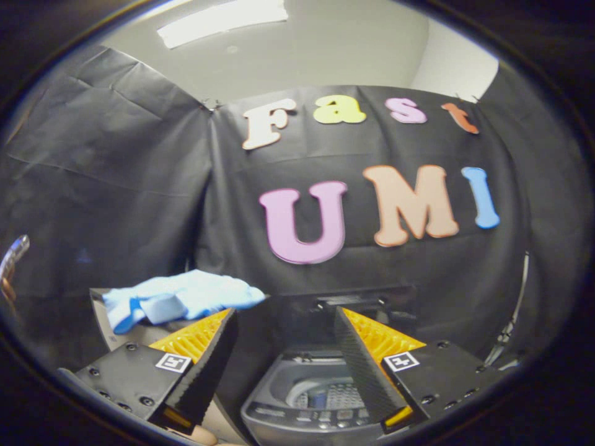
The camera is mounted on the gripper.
### Estimate the camera's range to the spot at (325, 293). Give it in m. Leave out the unit.
0.453

### I need to know: is the spot at (328, 298) nearer the camera than the spot at (445, 168) is?
yes

### Work out how far the spot at (146, 142) is from the camera's viewpoint. Give it in m. Leave out the unit.
0.519

